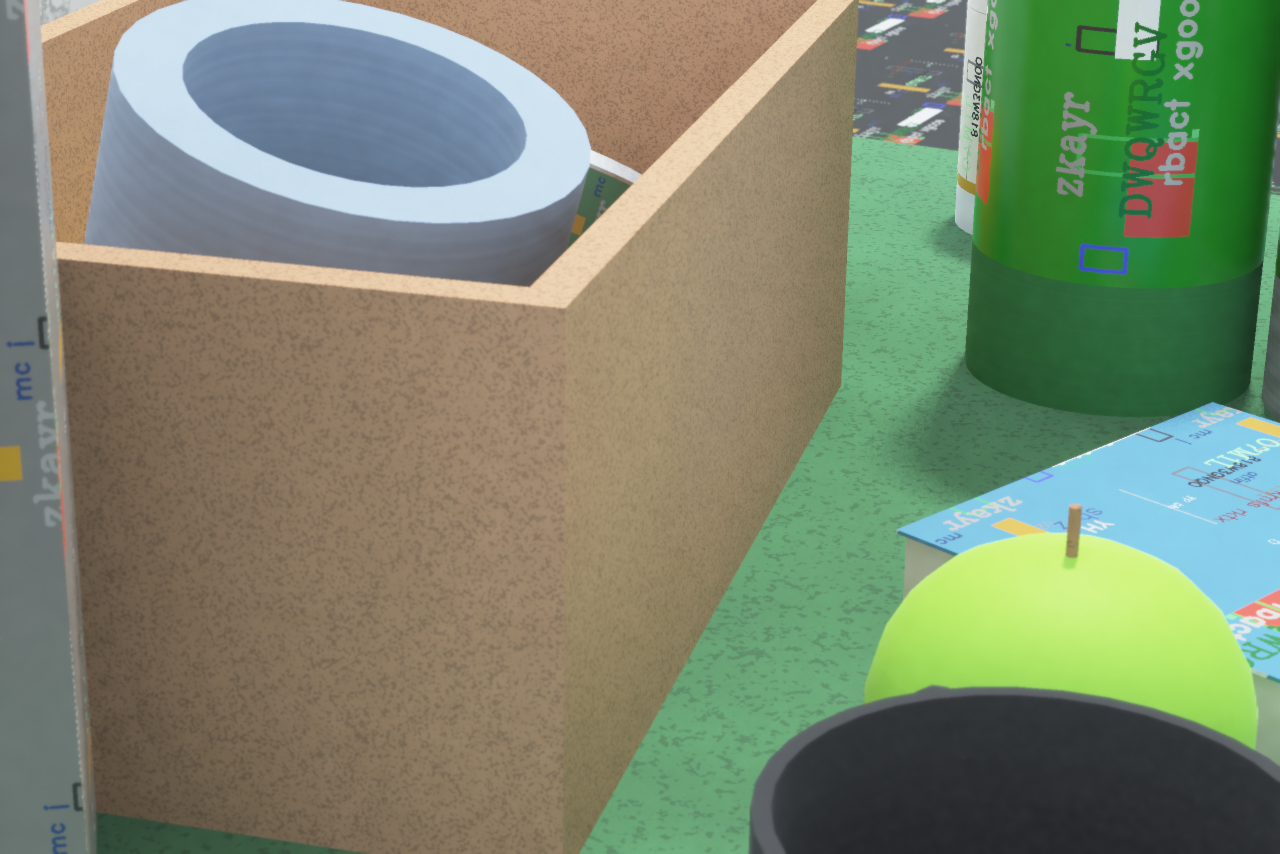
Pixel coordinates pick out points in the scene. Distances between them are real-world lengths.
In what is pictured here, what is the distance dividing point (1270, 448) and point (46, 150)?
1.118 feet

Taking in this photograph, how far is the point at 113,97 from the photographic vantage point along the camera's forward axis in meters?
0.534

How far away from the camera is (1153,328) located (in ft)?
2.434

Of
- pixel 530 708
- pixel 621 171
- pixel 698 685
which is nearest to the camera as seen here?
pixel 530 708

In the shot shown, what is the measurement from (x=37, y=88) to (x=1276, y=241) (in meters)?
0.596

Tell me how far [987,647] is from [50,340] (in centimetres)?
17.7

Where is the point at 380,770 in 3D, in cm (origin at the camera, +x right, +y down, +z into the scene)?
(-5.2, 6.8, 50.5)

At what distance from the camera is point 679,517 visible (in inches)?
22.50

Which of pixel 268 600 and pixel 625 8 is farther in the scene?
pixel 625 8

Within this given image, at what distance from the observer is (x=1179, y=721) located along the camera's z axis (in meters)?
0.402

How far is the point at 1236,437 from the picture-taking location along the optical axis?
0.664 m

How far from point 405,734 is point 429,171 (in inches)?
6.10

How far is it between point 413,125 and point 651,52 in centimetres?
16.3

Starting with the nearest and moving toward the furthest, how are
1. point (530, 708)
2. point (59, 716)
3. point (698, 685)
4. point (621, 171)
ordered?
1. point (59, 716)
2. point (530, 708)
3. point (698, 685)
4. point (621, 171)

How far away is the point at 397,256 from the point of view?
0.516m

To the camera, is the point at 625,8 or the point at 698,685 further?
the point at 625,8

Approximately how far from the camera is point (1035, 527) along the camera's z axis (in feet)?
1.990

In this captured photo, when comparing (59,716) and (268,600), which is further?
(268,600)

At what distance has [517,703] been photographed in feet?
1.611

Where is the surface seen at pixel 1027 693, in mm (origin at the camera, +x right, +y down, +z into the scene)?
(63, 43, 410)

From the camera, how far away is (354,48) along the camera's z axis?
587 mm

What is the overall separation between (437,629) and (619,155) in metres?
0.294

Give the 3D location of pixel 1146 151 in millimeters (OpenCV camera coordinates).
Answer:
(144, -78, 723)
